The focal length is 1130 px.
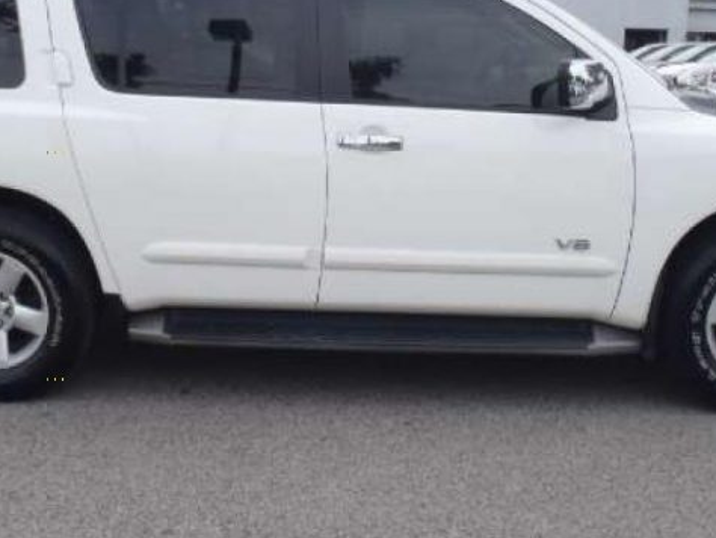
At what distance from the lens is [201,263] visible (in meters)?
4.80

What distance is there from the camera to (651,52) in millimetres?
33713

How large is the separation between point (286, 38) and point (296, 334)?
4.14 ft

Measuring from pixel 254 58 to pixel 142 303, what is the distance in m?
1.15

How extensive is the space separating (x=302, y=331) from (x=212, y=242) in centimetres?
55

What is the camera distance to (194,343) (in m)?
4.89

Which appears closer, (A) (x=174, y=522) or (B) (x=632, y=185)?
(A) (x=174, y=522)

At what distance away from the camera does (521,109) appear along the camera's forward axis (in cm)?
476

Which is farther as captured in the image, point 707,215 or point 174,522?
point 707,215

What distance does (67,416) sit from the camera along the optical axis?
479 centimetres

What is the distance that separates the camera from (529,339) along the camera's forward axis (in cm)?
489

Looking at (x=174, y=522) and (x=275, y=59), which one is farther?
(x=275, y=59)

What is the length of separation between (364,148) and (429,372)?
1303 millimetres

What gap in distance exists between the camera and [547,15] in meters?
4.82

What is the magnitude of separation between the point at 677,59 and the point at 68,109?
25.8 meters

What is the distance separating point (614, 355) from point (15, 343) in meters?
2.74

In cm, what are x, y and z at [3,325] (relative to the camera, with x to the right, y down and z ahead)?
(-154, 25, 490)

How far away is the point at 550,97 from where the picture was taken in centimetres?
474

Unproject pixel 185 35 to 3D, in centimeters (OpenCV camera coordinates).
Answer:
(-73, -99, 481)

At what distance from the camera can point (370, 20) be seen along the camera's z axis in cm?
483

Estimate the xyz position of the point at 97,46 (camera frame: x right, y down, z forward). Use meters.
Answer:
(-1.10, -0.94, 4.80)
